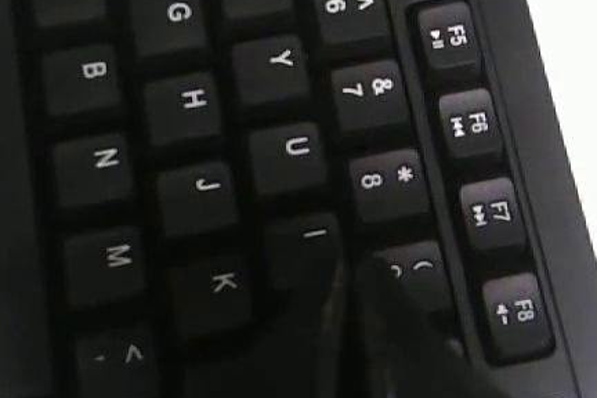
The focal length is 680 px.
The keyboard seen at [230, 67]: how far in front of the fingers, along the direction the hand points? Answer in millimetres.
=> 38mm
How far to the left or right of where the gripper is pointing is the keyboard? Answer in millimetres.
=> 24mm left
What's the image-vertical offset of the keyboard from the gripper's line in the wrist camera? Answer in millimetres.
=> 41mm up
